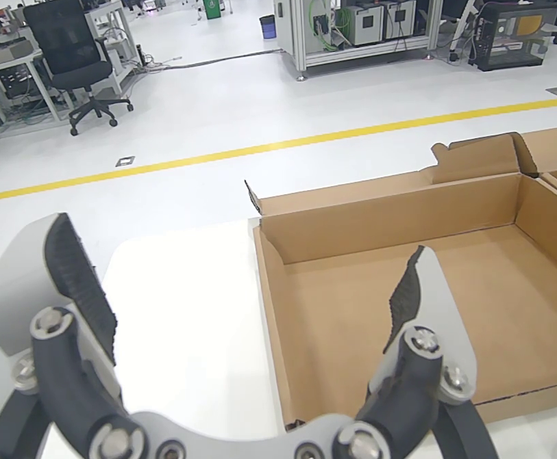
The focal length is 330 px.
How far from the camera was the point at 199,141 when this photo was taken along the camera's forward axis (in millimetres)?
2281

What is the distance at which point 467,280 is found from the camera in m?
0.367

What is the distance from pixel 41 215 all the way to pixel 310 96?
6.901 feet

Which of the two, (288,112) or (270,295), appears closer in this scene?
(270,295)

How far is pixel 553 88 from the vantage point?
2.326 meters

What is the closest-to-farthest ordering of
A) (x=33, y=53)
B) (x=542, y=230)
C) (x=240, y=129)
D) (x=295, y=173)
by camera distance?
(x=542, y=230) → (x=295, y=173) → (x=240, y=129) → (x=33, y=53)

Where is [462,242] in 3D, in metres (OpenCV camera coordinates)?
(0.217, 0.015, 0.410)

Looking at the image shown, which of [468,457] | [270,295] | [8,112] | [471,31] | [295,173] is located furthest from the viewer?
[8,112]

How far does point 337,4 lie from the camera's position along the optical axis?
9.586ft

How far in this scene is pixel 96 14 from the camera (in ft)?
9.198

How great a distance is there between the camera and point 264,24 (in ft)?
13.141

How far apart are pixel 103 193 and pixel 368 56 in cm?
270.3

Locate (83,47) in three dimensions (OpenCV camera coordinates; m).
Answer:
(-1.655, -1.561, 2.560)

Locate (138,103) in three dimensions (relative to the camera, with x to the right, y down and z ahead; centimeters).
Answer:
(-137.3, -124.3, 306.3)

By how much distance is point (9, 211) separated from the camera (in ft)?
6.254

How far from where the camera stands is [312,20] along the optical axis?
276.9cm

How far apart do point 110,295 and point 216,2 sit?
21.043ft

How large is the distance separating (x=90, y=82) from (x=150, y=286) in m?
2.921

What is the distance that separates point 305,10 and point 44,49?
2.216 meters

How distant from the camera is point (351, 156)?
1934mm

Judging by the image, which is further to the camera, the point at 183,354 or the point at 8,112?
the point at 8,112

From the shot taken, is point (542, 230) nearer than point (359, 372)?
No

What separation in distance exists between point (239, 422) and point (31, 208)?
225.9cm
